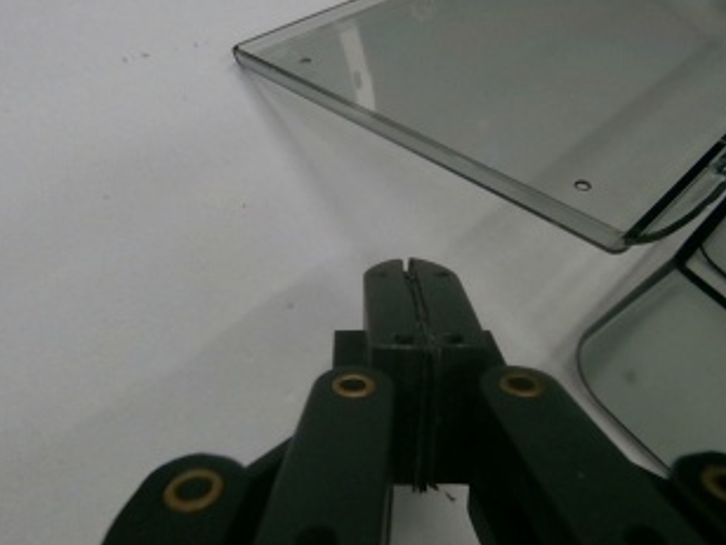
Query: Roughly how far is the spot at 239,168 from the spot at 538,126 in the actual scene? In cm, please. Number only.
Result: 9.4
Query: Any idea how far the spot at 140,50 is from the spot at 199,57? In cm, please. Number only.
Result: 1.7
Query: Camera-to-spot at 239,168 range? In cm, please. Number only.
Result: 13.3
Query: Estimate how far from the lens the spot at 588,201 is. In cm, please. Number only.
Result: 14.8
Query: between the spot at 625,409 and the spot at 538,126 which is further from camera
Result: spot at 538,126
Query: Can you tell how far the spot at 154,336 is from the camera? In cm, please. Number only.
Result: 10.7
Query: How far apart are the spot at 588,201 and the spot at 625,409 in real space, point to point? In cm, please. Number only.
Result: 6.0
Query: Please tell me the depth of the spot at 140,50 as seen from the camera. In cm, please. Number only.
Result: 15.0
